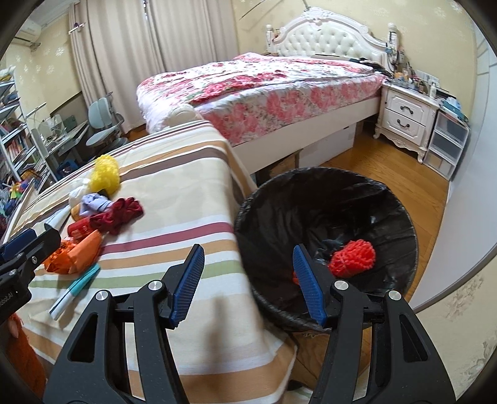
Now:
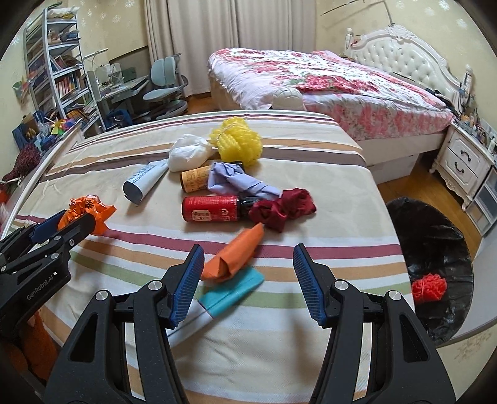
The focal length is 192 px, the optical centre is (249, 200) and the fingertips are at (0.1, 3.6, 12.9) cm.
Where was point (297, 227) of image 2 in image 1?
[129, 228]
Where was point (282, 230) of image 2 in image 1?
[118, 232]
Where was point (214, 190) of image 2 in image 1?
[83, 215]
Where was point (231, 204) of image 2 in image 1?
[86, 221]
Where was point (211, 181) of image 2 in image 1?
[82, 210]
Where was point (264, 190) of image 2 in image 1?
[108, 206]
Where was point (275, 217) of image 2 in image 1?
[105, 224]
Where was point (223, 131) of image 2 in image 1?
[94, 170]
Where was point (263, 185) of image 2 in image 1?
[108, 202]
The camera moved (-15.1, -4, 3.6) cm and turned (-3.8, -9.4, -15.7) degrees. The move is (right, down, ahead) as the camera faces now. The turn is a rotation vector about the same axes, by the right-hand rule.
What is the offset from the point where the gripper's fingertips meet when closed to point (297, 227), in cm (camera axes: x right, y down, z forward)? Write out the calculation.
Match in image 1: (129, 228)
Lens distortion: too large to triangulate
Estimated depth ≈ 17.0 cm
Right of the camera ≈ 4.4 cm
Down from the camera ≈ 2.5 cm
From the fingertips = (right, down, depth) - fingertips = (4.4, 2.5, 17.0) - (0.1, 3.6, 12.9) = (4.3, -1.1, 4.1) cm
Between the fingers? no
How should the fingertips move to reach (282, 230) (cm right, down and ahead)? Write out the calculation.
Match in image 1: (118, 232)
Lens distortion: too large to triangulate
Estimated depth ≈ 16.1 cm
Right of the camera = (x - centre x) × depth / focal length = (282 - 249) × 16.1 / 192 = 2.8 cm
Down from the camera = (y - centre y) × depth / focal length = (230 - 200) × 16.1 / 192 = 2.5 cm
From the fingertips = (right, down, depth) - fingertips = (2.8, 2.5, 16.1) - (0.1, 3.6, 12.9) = (2.7, -1.1, 3.2) cm
Between the fingers? no
